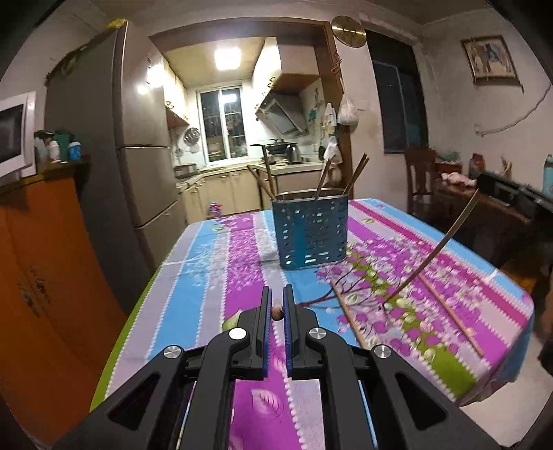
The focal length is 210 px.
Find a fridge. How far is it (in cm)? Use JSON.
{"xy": [133, 221], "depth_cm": 77.0}
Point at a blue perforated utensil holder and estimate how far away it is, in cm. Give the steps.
Location: (310, 228)
Opposite edges: (308, 190), (317, 265)
Span in the image = sqrt((317 - 308)^2 + (265 - 190)^2) = 76 px
Actual span ≈ 15.9 cm
Distance = focal length * actual span / span in the image = 210 * 15.9 / 76 = 43.9 cm
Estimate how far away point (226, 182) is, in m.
3.101
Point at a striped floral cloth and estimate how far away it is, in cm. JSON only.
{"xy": [216, 272], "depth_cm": 45.3}
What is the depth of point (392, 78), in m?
1.438
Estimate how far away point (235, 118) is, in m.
3.284
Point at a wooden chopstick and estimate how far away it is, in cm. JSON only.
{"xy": [434, 293], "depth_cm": 28.6}
